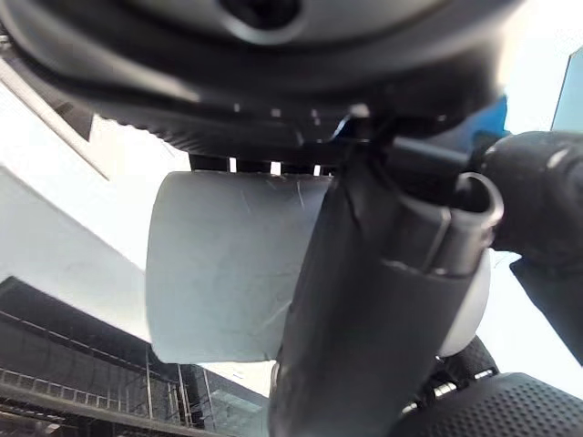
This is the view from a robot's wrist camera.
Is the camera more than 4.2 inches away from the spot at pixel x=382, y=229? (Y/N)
N
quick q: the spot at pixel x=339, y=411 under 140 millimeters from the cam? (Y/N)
Y
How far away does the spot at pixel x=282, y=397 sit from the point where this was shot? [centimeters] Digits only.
7.2
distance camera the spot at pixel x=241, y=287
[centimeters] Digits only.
8.1
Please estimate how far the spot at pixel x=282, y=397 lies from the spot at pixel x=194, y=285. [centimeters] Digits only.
3.9
